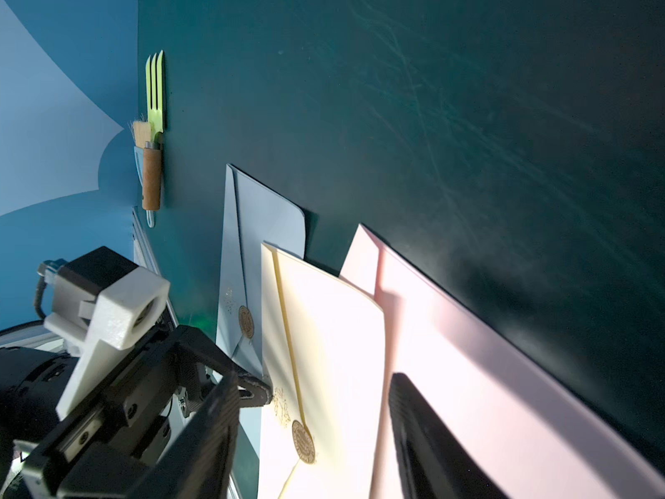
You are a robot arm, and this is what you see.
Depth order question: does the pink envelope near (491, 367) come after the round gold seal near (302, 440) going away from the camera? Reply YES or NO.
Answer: NO
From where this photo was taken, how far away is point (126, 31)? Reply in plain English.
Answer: About 0.389 m from the camera.
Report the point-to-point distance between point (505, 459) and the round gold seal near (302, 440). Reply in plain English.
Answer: ~0.133 m
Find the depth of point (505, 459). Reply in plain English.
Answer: Depth: 0.105 m.
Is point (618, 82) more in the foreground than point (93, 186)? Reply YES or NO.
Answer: YES
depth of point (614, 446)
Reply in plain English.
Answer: 0.084 m.
